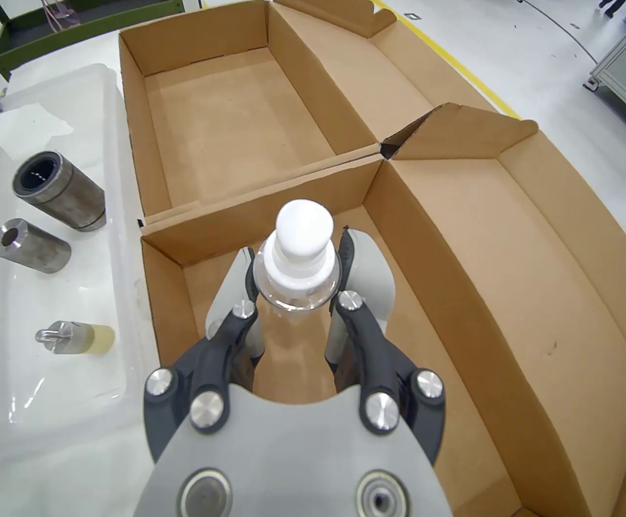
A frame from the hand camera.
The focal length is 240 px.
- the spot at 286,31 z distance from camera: 296 millimetres
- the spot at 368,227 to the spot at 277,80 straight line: 265 millimetres
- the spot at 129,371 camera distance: 111 millimetres
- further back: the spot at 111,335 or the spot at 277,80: the spot at 277,80
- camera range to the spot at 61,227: 243 millimetres
